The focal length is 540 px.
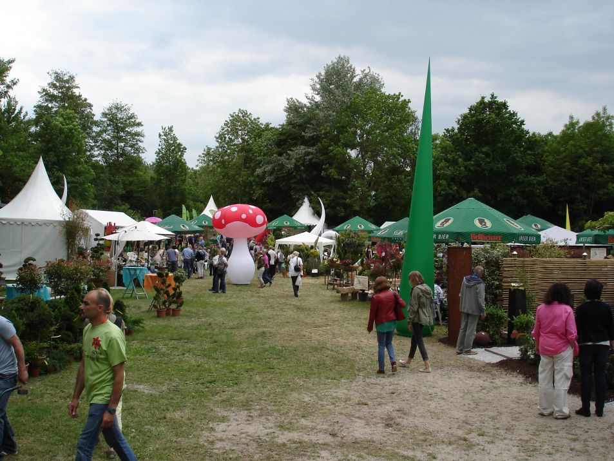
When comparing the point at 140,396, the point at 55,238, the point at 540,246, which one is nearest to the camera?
the point at 140,396

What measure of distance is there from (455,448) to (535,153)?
38.0m

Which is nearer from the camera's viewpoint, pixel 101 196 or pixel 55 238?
pixel 55 238

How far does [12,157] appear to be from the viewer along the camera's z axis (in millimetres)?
29906

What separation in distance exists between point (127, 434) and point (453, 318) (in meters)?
7.02

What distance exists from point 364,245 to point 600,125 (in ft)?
95.5

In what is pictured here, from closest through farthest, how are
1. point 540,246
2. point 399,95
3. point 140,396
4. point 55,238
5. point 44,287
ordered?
point 140,396 → point 44,287 → point 540,246 → point 55,238 → point 399,95

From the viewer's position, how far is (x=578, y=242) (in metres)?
29.4

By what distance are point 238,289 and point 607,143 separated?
107 ft

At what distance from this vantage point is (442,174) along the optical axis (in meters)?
37.7

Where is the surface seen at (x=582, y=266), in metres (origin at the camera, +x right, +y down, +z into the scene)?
(5.78, 0.76, 11.33)

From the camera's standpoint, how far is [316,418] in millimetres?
6129

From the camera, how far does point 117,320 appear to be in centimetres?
594

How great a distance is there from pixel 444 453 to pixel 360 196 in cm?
3916

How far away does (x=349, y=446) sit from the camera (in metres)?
5.28

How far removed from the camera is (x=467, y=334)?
966 cm

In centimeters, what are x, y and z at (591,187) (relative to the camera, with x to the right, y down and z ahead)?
(2078, -310, 3944)

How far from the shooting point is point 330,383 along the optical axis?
25.2 feet

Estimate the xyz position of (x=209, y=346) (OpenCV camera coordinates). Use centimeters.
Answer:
(-181, 216, 1008)

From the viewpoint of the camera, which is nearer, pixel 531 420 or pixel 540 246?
pixel 531 420

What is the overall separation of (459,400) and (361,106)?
38000 millimetres

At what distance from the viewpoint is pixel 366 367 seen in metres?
8.70
